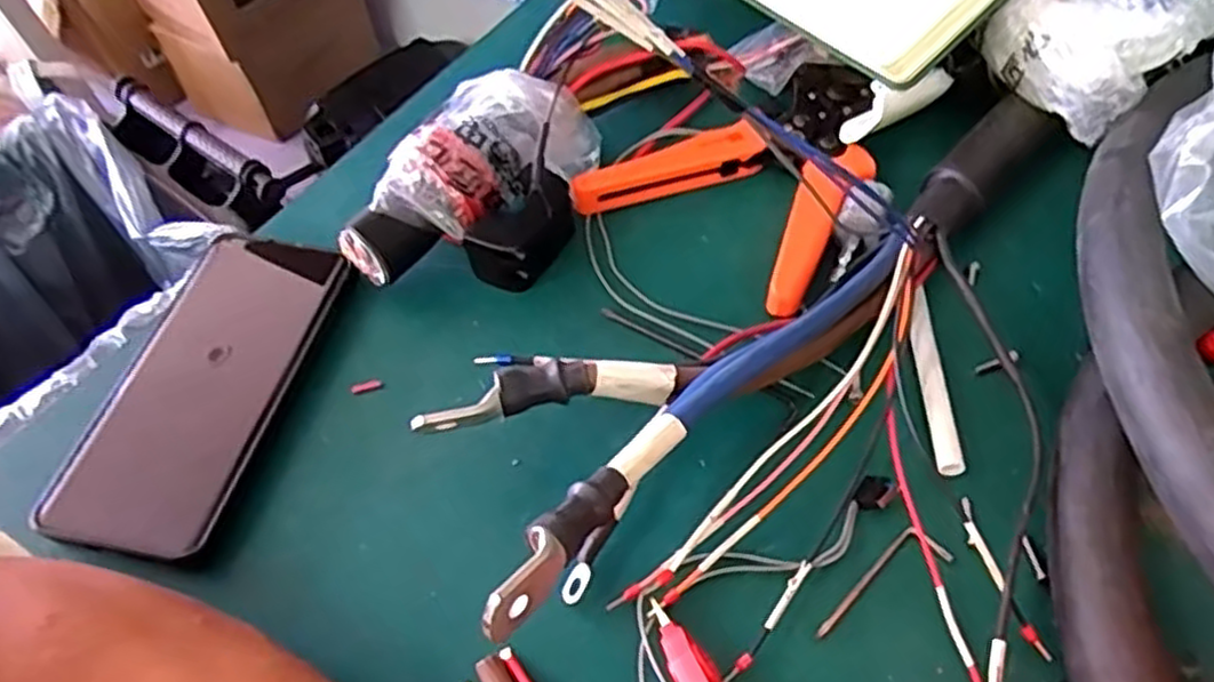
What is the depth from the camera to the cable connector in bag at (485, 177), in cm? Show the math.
Edges: (338, 242), (579, 104)
True span across the view: about 13.6 cm
Span in the image = sqrt((579 - 338)^2 + (242 - 104)^2) = 278 px
Focal length: about 810 px
Depth = focal length * true span / span in the image = 810 * 13.6 / 278 = 39.6 cm
